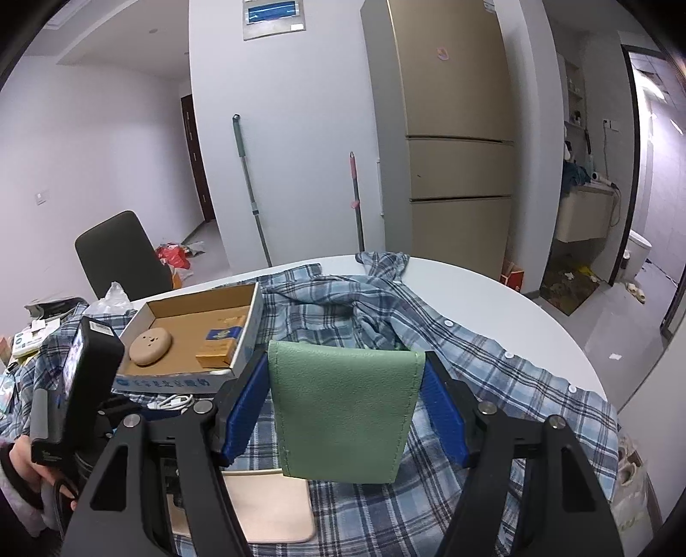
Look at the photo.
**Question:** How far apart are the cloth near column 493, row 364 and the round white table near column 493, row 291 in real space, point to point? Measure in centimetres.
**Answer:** The cloth near column 493, row 364 and the round white table near column 493, row 291 are 17.0 centimetres apart.

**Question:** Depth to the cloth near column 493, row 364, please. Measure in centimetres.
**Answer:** The camera is separated from the cloth near column 493, row 364 by 26.4 centimetres.

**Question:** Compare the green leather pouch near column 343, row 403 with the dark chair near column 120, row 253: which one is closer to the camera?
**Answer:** Of the green leather pouch near column 343, row 403 and the dark chair near column 120, row 253, the one in front from the camera's view is the green leather pouch.

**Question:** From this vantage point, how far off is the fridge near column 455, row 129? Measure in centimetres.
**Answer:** In this image, the depth of the fridge near column 455, row 129 is roughly 80.0 centimetres.

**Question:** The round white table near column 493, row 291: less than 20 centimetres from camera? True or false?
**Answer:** False

